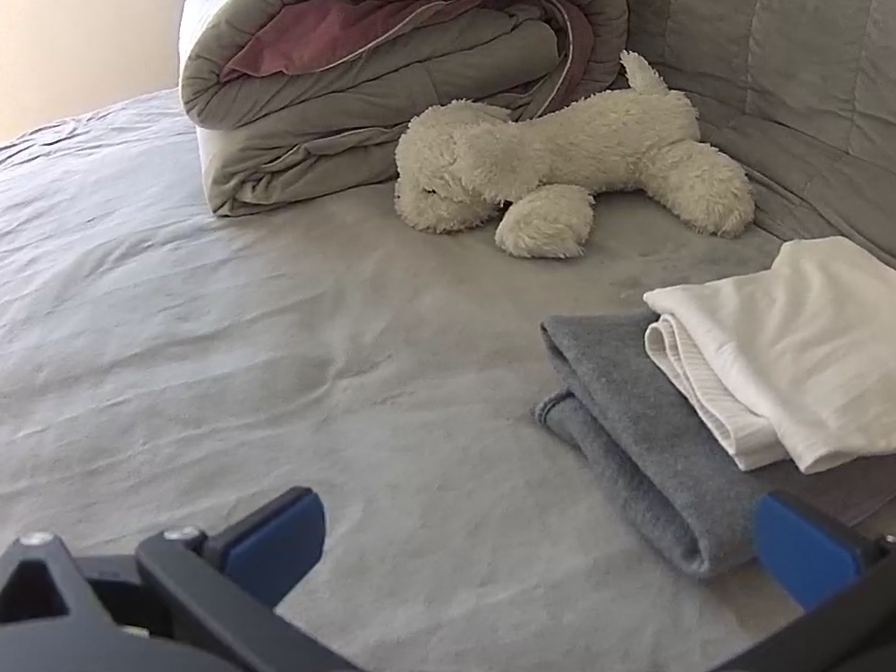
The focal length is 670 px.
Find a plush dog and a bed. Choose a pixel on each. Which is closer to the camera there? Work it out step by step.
Plush dog: pixel (575, 163), depth ≈ 57.6 cm
Bed: pixel (100, 333), depth ≈ 47.8 cm
Comparison: 47.8 < 57.6
Closer to the camera: bed
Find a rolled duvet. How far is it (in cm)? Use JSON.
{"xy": [387, 82], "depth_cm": 67.7}
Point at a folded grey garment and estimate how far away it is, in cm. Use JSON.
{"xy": [637, 422], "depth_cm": 32.4}
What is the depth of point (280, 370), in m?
0.440
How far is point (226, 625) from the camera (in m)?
0.068
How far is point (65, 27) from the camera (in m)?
1.751
